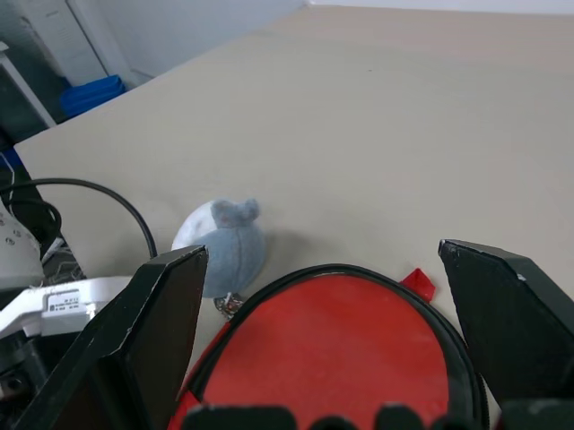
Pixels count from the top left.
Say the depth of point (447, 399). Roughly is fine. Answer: It's roughly 21cm from the lens.
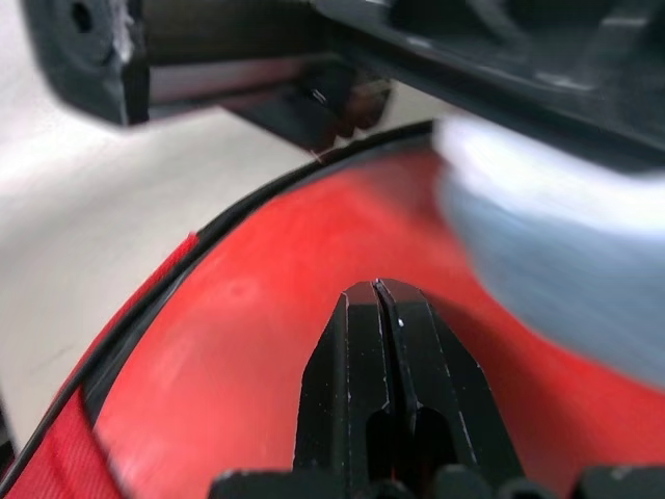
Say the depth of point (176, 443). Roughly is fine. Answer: It's roughly 9cm from the lens.
